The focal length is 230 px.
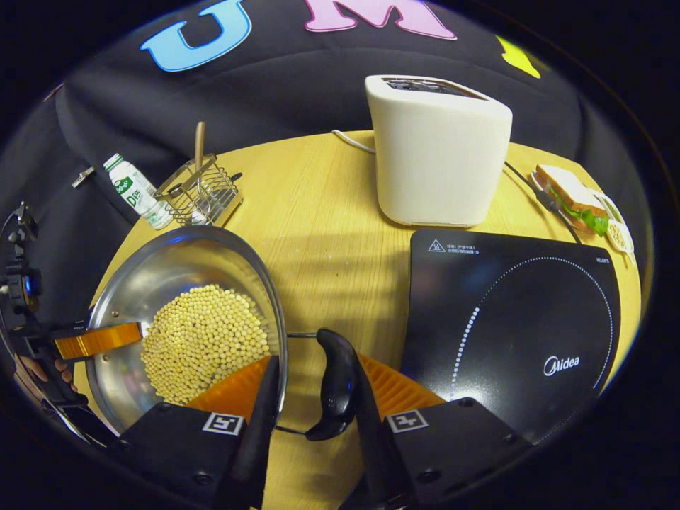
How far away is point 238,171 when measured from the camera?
16.30 inches

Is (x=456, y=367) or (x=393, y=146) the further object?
(x=393, y=146)

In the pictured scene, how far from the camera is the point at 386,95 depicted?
13.3cm

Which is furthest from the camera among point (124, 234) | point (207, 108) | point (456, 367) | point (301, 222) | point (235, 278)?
point (124, 234)

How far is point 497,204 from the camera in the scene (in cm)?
25.1

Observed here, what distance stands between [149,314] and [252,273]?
17.0 cm

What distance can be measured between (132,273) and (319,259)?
0.732ft

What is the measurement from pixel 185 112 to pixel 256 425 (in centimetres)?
75.0

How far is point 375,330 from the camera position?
189 mm

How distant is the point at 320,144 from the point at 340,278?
34.6cm

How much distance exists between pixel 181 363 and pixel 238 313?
91 millimetres

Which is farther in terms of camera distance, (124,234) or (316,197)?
(124,234)

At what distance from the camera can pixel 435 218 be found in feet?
0.75

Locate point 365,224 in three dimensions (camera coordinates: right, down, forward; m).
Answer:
(0.031, -0.041, 0.268)

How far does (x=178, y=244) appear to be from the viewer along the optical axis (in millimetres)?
187

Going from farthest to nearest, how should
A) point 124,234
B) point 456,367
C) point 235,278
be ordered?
point 124,234, point 235,278, point 456,367

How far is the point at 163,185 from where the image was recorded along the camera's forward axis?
0.23m

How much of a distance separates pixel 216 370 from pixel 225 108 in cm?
65.9

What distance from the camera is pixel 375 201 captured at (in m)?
0.29

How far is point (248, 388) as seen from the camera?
90 millimetres

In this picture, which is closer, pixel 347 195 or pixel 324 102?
pixel 347 195

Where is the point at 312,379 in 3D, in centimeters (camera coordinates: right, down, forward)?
(-2.0, 12.0, 16.8)

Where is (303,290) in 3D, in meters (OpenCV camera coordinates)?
(-0.036, 0.041, 0.226)
